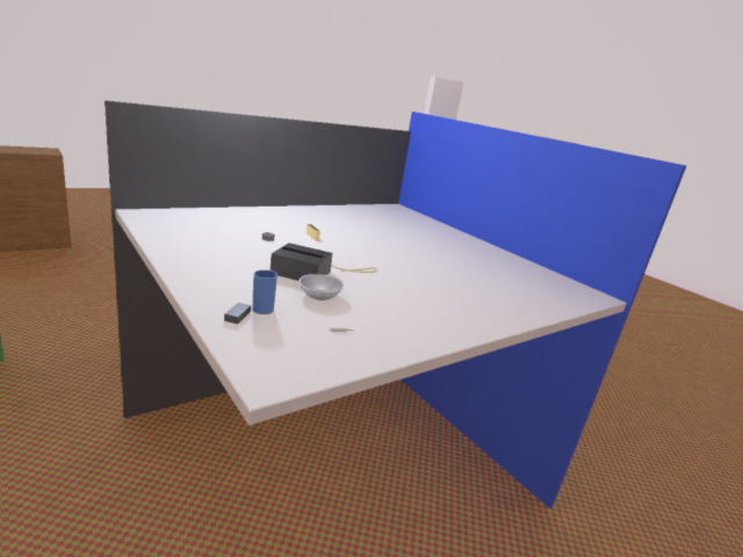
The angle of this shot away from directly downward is 68°.
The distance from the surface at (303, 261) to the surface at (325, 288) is 9 cm.
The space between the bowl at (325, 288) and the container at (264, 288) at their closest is 8 cm.
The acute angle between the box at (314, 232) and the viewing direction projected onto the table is 32°.
